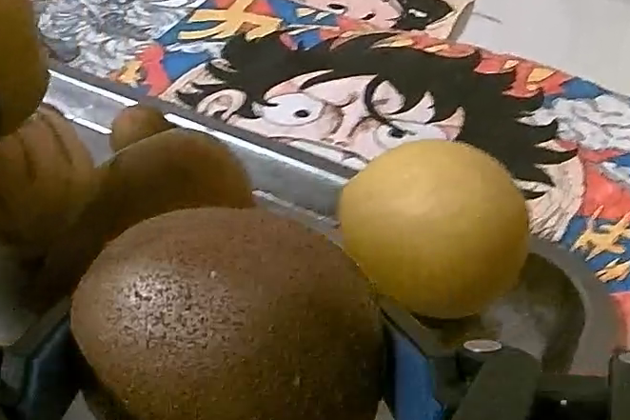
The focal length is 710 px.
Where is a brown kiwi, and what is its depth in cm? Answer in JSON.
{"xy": [223, 345], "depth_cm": 11.0}
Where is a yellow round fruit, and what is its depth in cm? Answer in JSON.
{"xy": [430, 229], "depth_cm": 20.0}
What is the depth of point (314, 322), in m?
0.114
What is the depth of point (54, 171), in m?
0.228
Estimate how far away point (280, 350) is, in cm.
11.0
